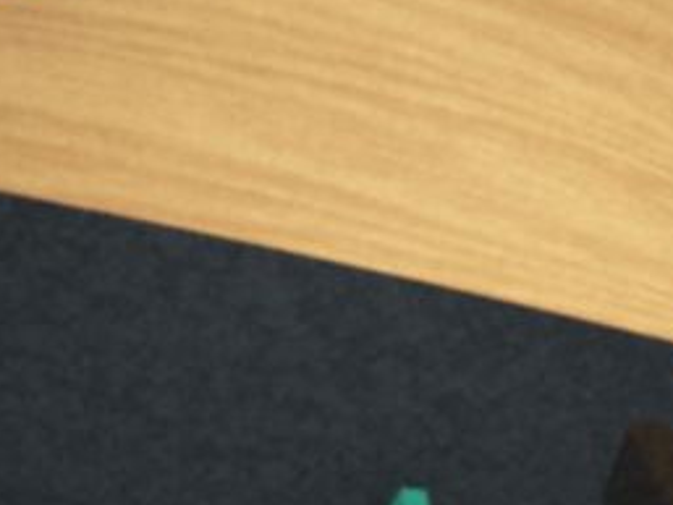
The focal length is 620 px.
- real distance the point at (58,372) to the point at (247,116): 1262 mm
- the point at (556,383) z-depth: 1467 mm
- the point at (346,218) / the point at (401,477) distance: 1460 mm
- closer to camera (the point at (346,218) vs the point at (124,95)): the point at (124,95)
